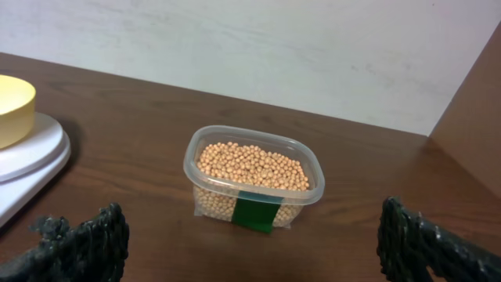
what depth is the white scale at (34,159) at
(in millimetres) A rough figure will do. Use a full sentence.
The camera depth at the white scale is 273 mm.
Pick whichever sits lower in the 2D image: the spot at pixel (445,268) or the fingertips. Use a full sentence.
In the 2D image, the spot at pixel (445,268) appears lower than the fingertips.
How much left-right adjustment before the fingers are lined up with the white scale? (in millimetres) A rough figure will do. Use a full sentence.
Measured sideways from the fingers, the position of the white scale is 233 mm to the left.
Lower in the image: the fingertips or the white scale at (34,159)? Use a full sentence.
The fingertips are lower in the image.
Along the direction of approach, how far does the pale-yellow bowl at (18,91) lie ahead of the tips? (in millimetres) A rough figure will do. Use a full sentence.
The along-axis distance from the fingertips to the pale-yellow bowl works out to 224 mm.
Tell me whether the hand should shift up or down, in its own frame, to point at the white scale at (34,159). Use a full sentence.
For pointing at the white scale at (34,159), the required vertical shift in the gripper frame is down.
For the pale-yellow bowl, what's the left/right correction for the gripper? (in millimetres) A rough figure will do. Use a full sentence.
Centering the tool tip on the pale-yellow bowl calls for a sideways translation of 276 mm to the left.
